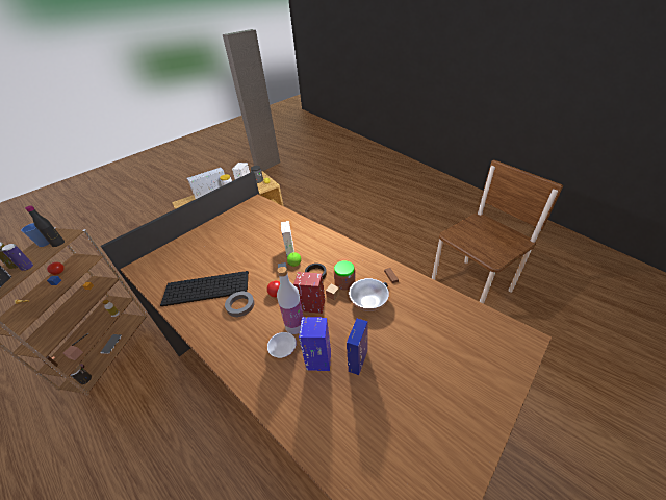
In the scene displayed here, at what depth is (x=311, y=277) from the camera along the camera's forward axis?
1187 mm

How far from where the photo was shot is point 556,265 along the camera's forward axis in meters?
2.43

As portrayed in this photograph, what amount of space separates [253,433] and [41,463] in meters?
1.08

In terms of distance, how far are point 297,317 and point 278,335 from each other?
10.7 centimetres

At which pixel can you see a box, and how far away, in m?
(357, 346), 0.940 m

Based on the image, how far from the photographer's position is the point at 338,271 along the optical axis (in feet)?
4.24

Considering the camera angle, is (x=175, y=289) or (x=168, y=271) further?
(x=168, y=271)

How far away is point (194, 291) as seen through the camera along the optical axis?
136.7cm

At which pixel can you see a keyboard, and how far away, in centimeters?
(204,289), 137.2 centimeters

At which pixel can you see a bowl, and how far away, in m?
(281,345), 1.152 m

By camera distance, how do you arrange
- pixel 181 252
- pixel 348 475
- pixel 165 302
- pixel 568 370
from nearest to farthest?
pixel 348 475 < pixel 165 302 < pixel 181 252 < pixel 568 370

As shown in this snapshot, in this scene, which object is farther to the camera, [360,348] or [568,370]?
[568,370]

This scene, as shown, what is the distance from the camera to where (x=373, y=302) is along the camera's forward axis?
1.27 metres

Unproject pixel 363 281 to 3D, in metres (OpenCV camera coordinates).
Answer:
(0.126, 0.130, 1.305)

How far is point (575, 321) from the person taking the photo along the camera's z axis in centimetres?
204.7

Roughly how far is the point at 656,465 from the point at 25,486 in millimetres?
2977

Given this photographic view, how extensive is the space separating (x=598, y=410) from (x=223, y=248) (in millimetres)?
2098

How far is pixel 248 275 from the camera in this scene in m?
1.44

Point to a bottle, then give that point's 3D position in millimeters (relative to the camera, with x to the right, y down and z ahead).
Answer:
[289,303], at (-146, 181, 1075)

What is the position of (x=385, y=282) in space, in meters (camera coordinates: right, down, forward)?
(0.218, 0.136, 1.319)

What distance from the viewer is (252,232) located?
1.69 metres
